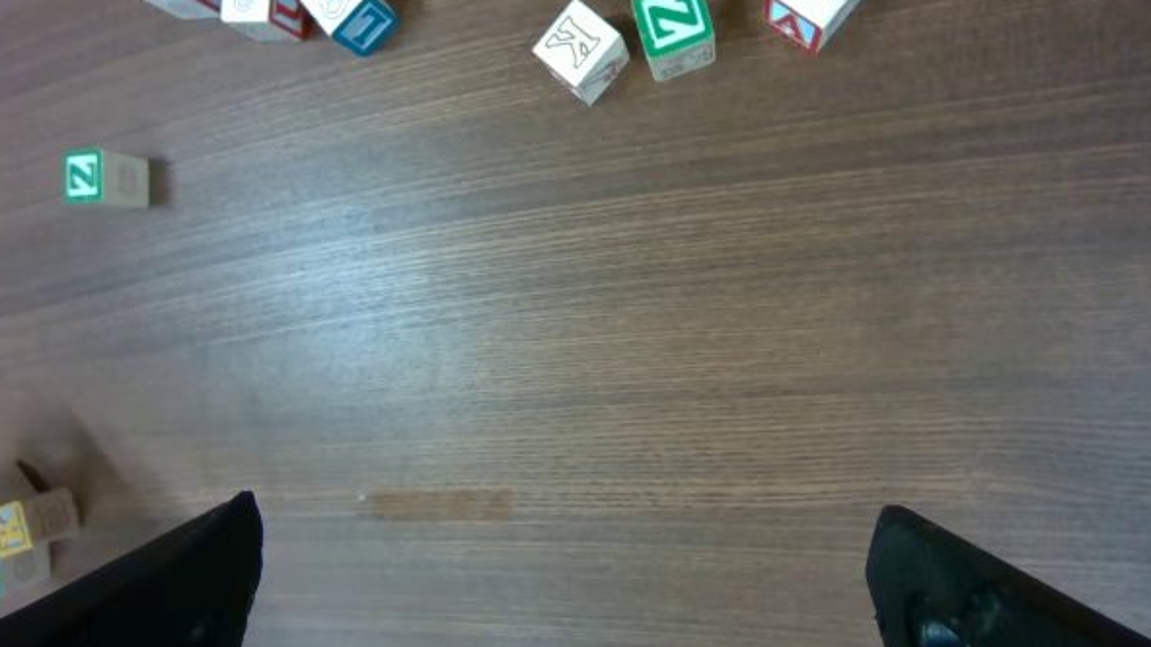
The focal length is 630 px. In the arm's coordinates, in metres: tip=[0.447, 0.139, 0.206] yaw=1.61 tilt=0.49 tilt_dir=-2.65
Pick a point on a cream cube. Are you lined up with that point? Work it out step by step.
Cream cube: at (581, 45)
Spot straight below the gripper: (668, 382)
Error right in the image ≈ -0.036 m
Error up in the image ≈ 0.152 m
Image right, in the arm's axes = (cos(yaw), sin(yaw)) = (cos(1.61), sin(1.61)) = (-0.039, 0.999)
Image up, in the arm's axes = (-sin(yaw), cos(yaw)) = (-0.999, -0.039)
Move = error right × image right + error up × image up = -0.036 × (-0.039, 0.999) + 0.152 × (-0.999, -0.039) = (-0.150, -0.042) m
Target = tip + move = (0.447, 0.139) + (-0.150, -0.042) = (0.297, 0.097) m
Length of the move = √((-0.150)² + (-0.042)²) = 0.156 m
Lined up (within 0.02 m)? 0.156 ≥ 0.02, so no
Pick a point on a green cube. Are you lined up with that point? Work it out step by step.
Green cube: at (672, 6)
Spot straight below the gripper: (668, 382)
Error right in the image ≈ 0.004 m
Error up in the image ≈ 0.164 m
Image right, in the arm's axes = (cos(yaw), sin(yaw)) = (cos(1.61), sin(1.61)) = (-0.039, 0.999)
Image up, in the arm's axes = (-sin(yaw), cos(yaw)) = (-0.999, -0.039)
Move = error right × image right + error up × image up = 0.004 × (-0.039, 0.999) + 0.164 × (-0.999, -0.039) = (-0.164, -0.002) m
Target = tip + move = (0.447, 0.139) + (-0.164, -0.002) = (0.283, 0.137) m
Length of the move = √((-0.164)² + (-0.002)²) = 0.164 m
Lined up (within 0.02 m)? 0.164 ≥ 0.02, so no
